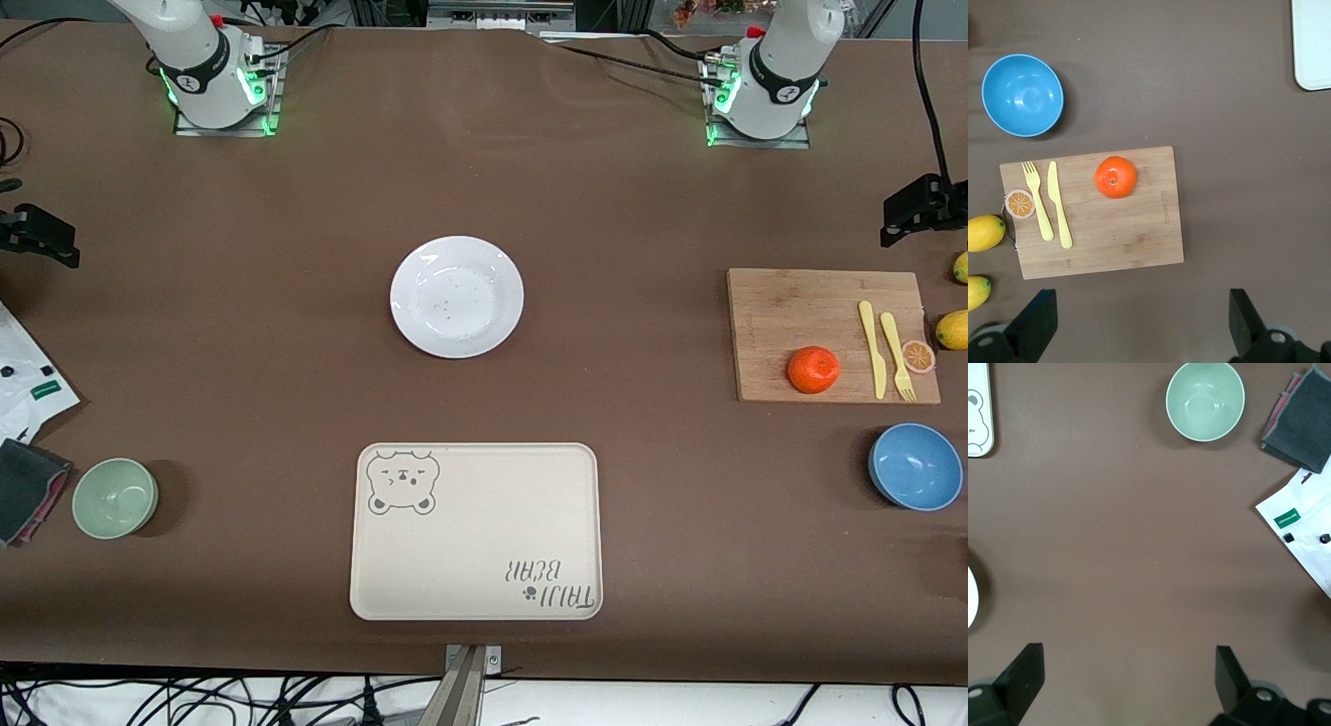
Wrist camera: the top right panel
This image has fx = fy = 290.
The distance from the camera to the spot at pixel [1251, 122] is 55.8 centimeters.
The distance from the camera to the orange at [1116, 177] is 50.9 centimeters.
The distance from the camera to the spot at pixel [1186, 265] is 60.6 centimeters.
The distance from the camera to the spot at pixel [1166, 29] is 53.3 centimeters.
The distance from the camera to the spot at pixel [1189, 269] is 60.7 centimeters.
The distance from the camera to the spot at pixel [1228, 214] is 58.8 centimeters.
